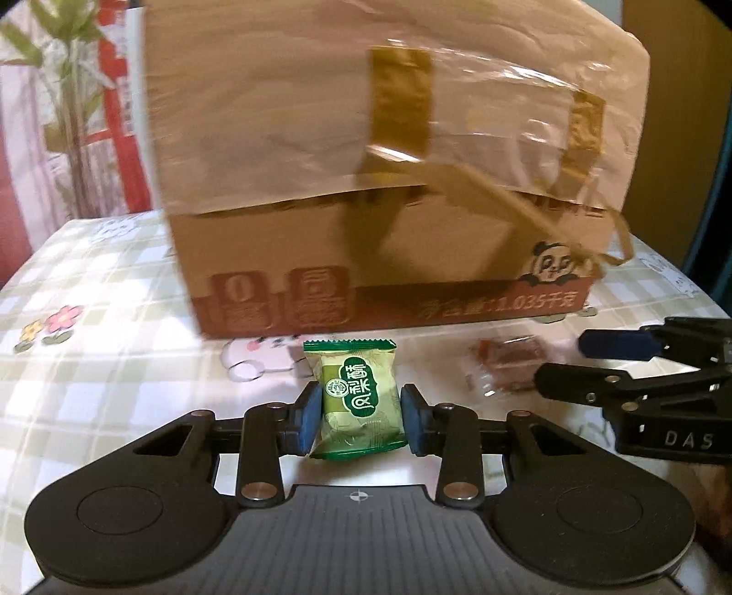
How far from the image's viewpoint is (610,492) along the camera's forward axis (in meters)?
0.049

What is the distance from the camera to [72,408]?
0.495 ft

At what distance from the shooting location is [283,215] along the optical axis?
0.517 feet

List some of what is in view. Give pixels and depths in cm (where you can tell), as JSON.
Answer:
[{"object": "checked tablecloth", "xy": [92, 274], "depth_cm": 26.4}, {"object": "brown clear-wrapped snack", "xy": [503, 362]}, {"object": "cardboard box", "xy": [366, 192], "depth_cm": 15.5}, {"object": "green packet", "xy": [357, 398], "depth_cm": 13.6}]

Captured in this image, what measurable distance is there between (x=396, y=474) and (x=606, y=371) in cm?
10.7

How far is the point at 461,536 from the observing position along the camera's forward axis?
4.7 centimetres

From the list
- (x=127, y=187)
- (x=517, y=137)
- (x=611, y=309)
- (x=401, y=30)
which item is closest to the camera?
(x=401, y=30)

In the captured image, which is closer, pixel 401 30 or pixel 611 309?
pixel 401 30

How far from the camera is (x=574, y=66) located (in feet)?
0.383

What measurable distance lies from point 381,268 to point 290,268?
0.159ft

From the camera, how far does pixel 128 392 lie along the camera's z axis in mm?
167

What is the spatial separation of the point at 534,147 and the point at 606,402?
0.128 metres

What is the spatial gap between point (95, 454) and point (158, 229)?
0.917ft

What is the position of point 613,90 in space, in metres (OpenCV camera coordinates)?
(0.145, -0.125, 0.124)

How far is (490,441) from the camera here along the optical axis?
0.090m

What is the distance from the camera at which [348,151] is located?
0.140 m

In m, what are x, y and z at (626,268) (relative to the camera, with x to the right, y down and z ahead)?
(0.305, -0.046, 0.303)

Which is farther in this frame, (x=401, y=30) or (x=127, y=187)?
(x=127, y=187)
